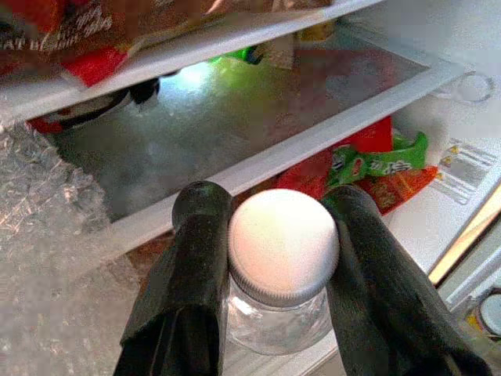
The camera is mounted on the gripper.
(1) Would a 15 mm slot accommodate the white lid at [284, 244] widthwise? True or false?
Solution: false
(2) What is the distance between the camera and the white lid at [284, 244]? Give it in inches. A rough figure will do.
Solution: 3
